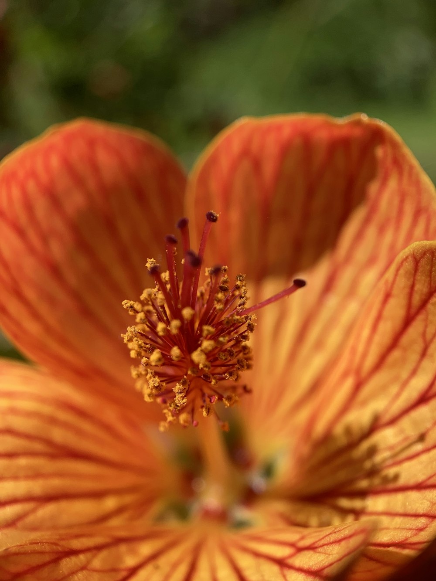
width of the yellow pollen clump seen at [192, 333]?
About 10 mm.
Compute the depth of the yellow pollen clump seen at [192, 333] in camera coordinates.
About 94 mm.
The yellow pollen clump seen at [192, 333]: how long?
About 18 mm.
